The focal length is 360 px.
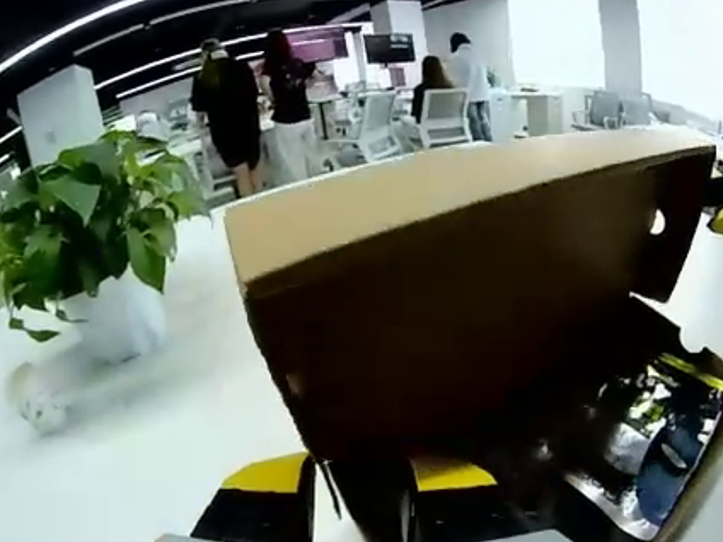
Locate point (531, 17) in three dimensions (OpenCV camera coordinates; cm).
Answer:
(261.9, -400.7, 413.7)

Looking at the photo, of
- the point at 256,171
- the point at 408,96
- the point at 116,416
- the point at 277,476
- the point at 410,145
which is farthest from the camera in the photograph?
the point at 408,96

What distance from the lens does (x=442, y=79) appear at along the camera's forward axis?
2798 mm

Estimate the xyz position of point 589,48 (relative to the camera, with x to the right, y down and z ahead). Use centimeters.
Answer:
(318.6, -321.5, 361.1)

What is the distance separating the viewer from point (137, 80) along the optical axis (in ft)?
15.86

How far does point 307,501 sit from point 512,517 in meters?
0.05

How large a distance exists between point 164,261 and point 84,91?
563.1 cm

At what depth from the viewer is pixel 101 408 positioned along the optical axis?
1.133 feet

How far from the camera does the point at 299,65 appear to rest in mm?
2454

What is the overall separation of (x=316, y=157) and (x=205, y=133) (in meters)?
0.92

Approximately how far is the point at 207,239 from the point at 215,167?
7.646 ft

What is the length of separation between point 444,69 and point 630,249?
3.21 meters

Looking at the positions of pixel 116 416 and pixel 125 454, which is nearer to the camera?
pixel 125 454

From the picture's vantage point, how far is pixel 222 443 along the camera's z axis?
0.981ft

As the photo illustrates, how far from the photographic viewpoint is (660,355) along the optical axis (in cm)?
22.1

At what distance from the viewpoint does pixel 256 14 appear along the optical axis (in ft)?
15.58

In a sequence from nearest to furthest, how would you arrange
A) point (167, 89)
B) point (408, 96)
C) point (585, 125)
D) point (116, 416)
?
point (116, 416), point (408, 96), point (585, 125), point (167, 89)

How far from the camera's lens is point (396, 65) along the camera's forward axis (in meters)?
3.62

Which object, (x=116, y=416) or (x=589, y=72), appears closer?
(x=116, y=416)

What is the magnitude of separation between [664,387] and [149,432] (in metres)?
0.49

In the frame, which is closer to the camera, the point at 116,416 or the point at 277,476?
the point at 277,476

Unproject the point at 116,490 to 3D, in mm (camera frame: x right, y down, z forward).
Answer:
(-246, 213, 248)

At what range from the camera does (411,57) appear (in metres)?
3.53
